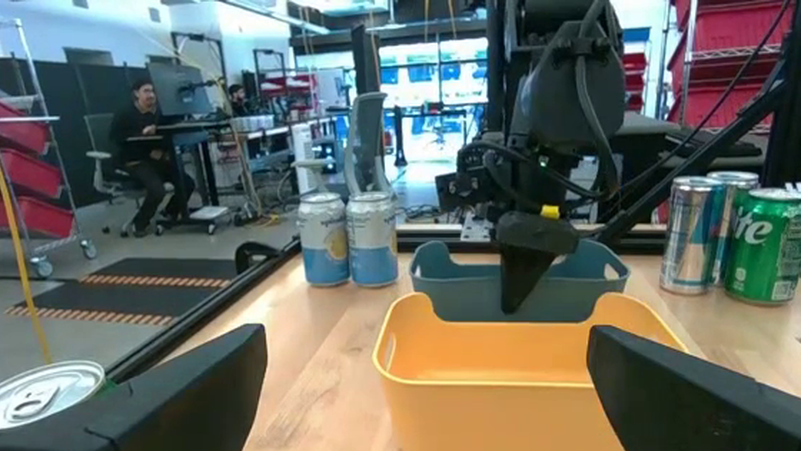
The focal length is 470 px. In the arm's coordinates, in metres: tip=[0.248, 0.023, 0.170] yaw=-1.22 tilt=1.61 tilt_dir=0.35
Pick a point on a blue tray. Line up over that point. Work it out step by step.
Blue tray: at (459, 287)
Spot straight below the gripper: below the picture
Gap right in the picture ≈ 0.039 m
Gap up in the picture ≈ 0.298 m
Picture right, in the arm's axes = (cos(yaw), sin(yaw)) = (cos(-1.22), sin(-1.22)) = (0.344, -0.939)
Picture up, in the arm's axes = (-sin(yaw), cos(yaw)) = (0.939, 0.344)
Move = gap right × picture right + gap up × picture up = 0.039 × (0.344, -0.939) + 0.298 × (0.939, 0.344) = (0.293, 0.066) m
Target = tip + move = (0.248, 0.023) + (0.293, 0.066) = (0.541, 0.089) m
Length of the move = √(0.293² + 0.066²) = 0.300 m
Lined up before moving (within 0.02 m)? 0.300 ≥ 0.02, so no
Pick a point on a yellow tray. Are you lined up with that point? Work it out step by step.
Yellow tray: at (495, 407)
Spot straight below the gripper: below the picture
Gap right in the picture ≈ 0.041 m
Gap up in the picture ≈ 0.150 m
Picture right, in the arm's axes = (cos(yaw), sin(yaw)) = (cos(-1.22), sin(-1.22)) = (0.344, -0.939)
Picture up, in the arm's axes = (-sin(yaw), cos(yaw)) = (0.939, 0.344)
Move = gap right × picture right + gap up × picture up = 0.041 × (0.344, -0.939) + 0.150 × (0.939, 0.344) = (0.155, 0.013) m
Target = tip + move = (0.248, 0.023) + (0.155, 0.013) = (0.403, 0.036) m
Length of the move = √(0.155² + 0.013²) = 0.156 m
Lined up (within 0.02 m)? 0.156 ≥ 0.02, so no
